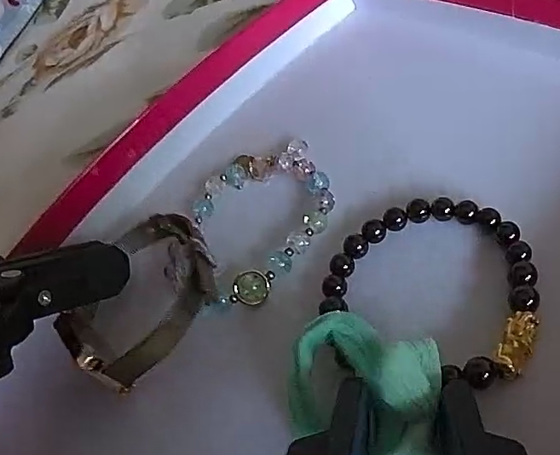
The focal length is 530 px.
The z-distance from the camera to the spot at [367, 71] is 21.8cm.
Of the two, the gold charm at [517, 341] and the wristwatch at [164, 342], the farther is the wristwatch.
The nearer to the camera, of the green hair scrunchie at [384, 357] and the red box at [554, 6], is the green hair scrunchie.
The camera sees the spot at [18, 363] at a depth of 19.9cm.
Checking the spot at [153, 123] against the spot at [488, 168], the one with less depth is the spot at [488, 168].
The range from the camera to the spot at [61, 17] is 53.2cm.
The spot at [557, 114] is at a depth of 16.3cm.
